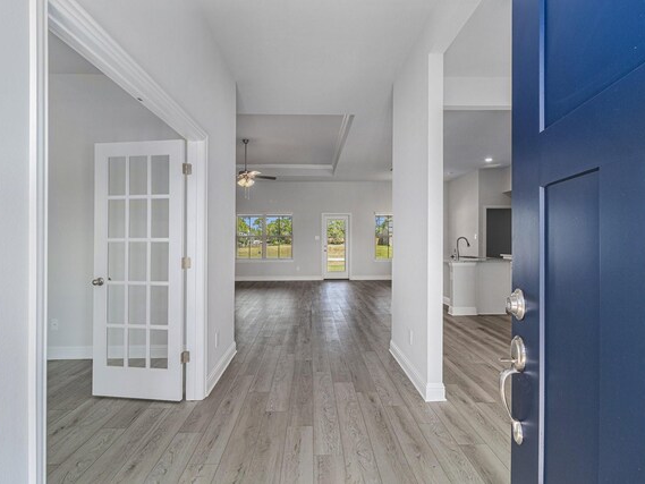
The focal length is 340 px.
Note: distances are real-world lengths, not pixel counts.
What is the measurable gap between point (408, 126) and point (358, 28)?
0.92 meters

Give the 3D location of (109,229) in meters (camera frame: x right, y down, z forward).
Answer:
(-1.64, -0.10, 2.59)

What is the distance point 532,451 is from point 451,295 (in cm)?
508

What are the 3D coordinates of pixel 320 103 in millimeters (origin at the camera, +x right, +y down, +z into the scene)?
(-33, -1666, 4150)

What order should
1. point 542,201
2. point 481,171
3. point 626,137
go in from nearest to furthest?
point 626,137 → point 542,201 → point 481,171

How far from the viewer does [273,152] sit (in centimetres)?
720

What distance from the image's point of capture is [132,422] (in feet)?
7.38

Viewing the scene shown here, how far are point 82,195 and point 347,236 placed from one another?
25.5ft

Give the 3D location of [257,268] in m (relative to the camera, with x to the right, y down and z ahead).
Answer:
(-1.95, 0.78, 10.25)

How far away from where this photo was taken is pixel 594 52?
1.91ft

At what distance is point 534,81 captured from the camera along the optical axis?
77 cm

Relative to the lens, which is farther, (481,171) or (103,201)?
(481,171)

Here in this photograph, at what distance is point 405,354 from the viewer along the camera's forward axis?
3198mm

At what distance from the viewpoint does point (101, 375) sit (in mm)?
2592

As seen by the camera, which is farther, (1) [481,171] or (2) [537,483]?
(1) [481,171]

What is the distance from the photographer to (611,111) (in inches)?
20.5

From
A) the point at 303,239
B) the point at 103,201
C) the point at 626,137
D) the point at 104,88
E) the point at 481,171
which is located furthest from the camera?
the point at 303,239

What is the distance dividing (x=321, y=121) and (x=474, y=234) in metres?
5.20

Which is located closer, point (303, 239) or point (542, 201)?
point (542, 201)

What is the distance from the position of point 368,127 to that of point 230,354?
3.56 metres

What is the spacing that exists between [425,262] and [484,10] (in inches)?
76.3

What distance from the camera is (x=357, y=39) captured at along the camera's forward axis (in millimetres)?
2882

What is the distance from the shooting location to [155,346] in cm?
257
